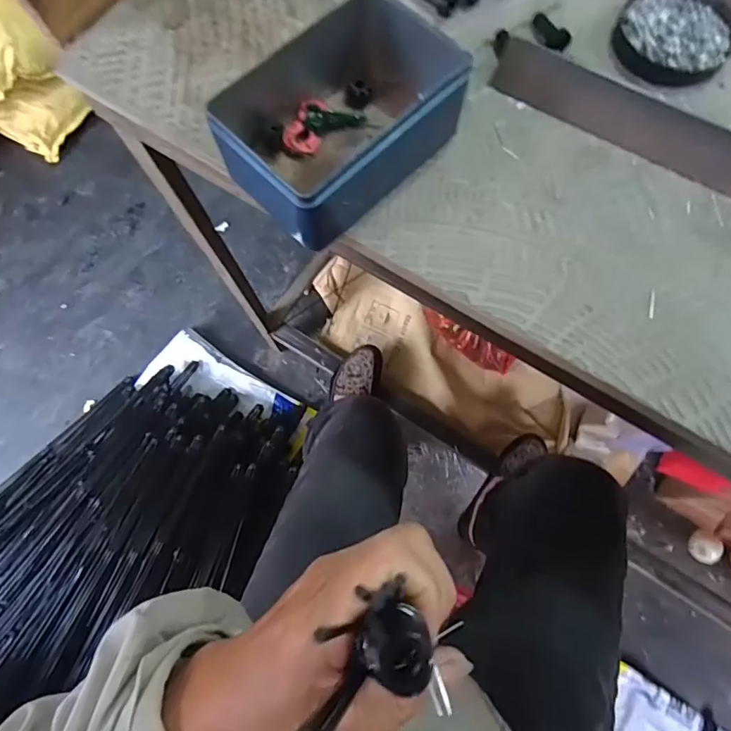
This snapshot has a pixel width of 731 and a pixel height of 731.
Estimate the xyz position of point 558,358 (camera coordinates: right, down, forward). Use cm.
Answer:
(11.9, -0.5, 30.6)

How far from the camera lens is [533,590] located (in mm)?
460

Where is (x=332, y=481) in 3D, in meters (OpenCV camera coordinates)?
(-0.033, 0.115, 0.498)

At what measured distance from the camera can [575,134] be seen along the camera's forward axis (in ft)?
1.160

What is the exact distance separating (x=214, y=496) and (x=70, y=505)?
312 millimetres

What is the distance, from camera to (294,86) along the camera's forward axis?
0.328 m

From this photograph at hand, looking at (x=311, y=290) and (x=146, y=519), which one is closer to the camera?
(x=146, y=519)

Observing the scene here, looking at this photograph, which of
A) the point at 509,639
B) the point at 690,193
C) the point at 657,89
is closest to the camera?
the point at 690,193

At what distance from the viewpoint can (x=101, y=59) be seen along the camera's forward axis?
1.204 ft

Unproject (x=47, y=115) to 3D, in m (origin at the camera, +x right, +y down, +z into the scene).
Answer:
(-0.827, -0.651, 1.252)

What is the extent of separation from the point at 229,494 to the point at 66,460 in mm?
435

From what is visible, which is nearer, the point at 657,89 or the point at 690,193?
the point at 690,193

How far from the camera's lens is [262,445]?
95.4 cm

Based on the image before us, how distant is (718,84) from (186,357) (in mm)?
1038

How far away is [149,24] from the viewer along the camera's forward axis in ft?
1.244

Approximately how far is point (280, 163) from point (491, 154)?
0.491ft

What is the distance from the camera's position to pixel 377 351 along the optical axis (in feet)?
3.083

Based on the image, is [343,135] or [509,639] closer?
[343,135]

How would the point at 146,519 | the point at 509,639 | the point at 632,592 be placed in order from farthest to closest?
1. the point at 632,592
2. the point at 146,519
3. the point at 509,639

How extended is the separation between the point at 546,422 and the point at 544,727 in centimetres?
68.2

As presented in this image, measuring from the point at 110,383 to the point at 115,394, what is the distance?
0.044 meters

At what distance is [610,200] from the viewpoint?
1.101 ft

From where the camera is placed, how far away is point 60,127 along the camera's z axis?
127.4cm
